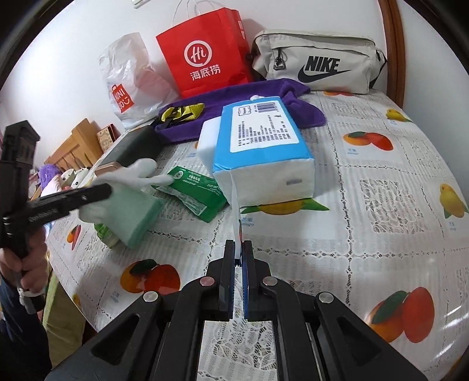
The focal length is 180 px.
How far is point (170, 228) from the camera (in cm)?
19.5
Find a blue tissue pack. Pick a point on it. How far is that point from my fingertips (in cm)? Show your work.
Where the fingertips would meet: at (239, 249), depth ≈ 12.9 cm
Blue tissue pack: at (263, 158), depth ≈ 14.6 cm
Forward = object depth - fingertip depth = 14.6 - 12.9 = 1.7 cm
Right of the fingertips ≈ 2.0 cm
Down from the fingertips ≈ -7.0 cm
Straight-line distance = √(forward² + right² + down²) = √(1.7² + 2.0² + (-7.0)²) = 7.5 cm
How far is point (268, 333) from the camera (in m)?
0.11
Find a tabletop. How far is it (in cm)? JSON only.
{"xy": [381, 205], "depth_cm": 14.5}
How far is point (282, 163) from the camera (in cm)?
14.3
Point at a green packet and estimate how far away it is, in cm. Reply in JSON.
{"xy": [193, 190], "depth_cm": 22.0}
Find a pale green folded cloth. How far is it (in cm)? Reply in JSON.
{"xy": [135, 217], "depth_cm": 18.5}
